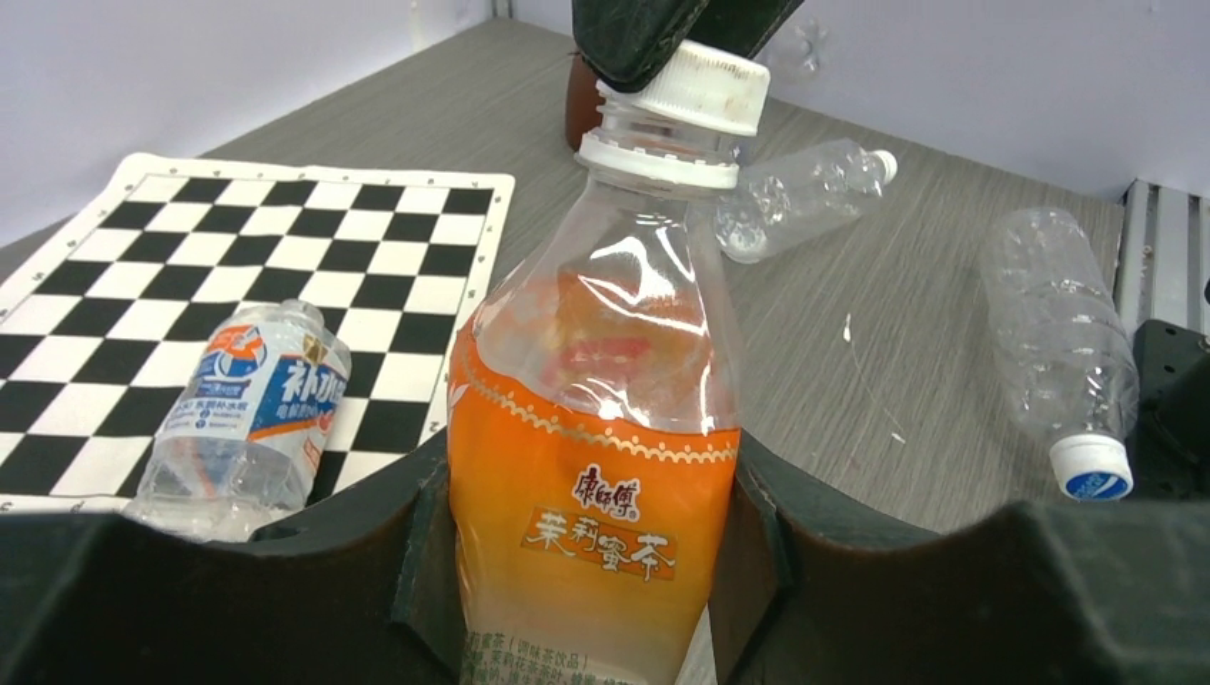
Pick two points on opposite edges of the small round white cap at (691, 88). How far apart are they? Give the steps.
Physical span ≈ 1.2 cm
Endpoints: (682, 120), (705, 46)
Apparent span = √((705 - 682)² + (120 - 46)²) = 77 px
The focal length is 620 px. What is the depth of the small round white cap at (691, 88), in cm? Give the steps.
Depth = focal length × physical span / apparent span = 620 × 1.2 / 77 = 9.7 cm
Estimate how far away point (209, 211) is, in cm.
48.9
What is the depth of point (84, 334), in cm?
39.8
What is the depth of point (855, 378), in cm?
39.1
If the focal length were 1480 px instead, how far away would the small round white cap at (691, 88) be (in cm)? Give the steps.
Depth = focal length × physical span / apparent span = 1480 × 1.2 / 77 = 23.1 cm
